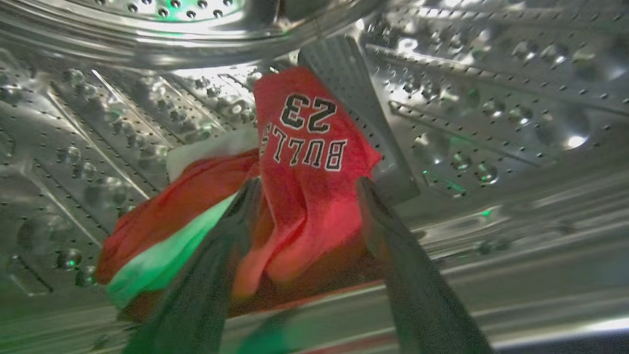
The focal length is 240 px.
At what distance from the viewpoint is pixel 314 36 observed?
275 millimetres

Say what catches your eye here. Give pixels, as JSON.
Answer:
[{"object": "clothes", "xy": [309, 147]}, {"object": "grey drum paddle", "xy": [354, 99]}]

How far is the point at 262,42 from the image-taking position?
276 mm

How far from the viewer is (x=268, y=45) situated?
0.277 metres
